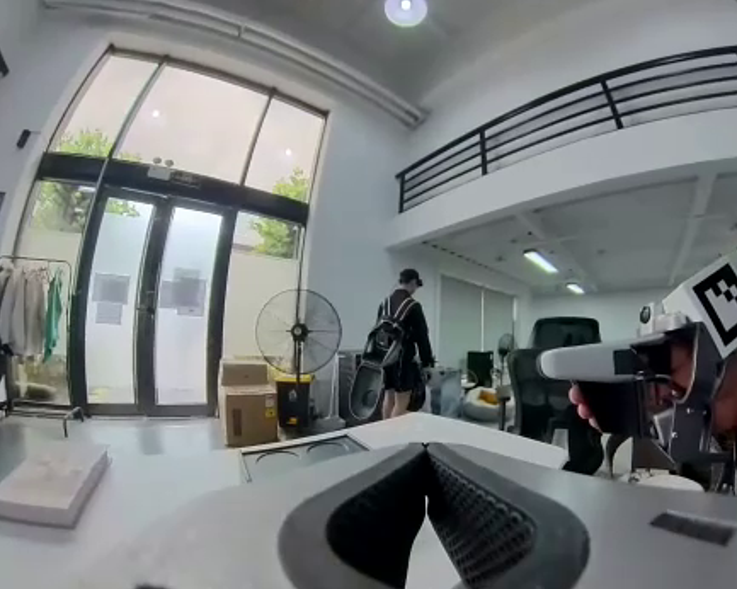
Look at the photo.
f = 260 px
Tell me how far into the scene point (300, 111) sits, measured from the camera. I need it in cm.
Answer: 370
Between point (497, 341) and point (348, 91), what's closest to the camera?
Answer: point (348, 91)
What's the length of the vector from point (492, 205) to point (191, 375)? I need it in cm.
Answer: 387
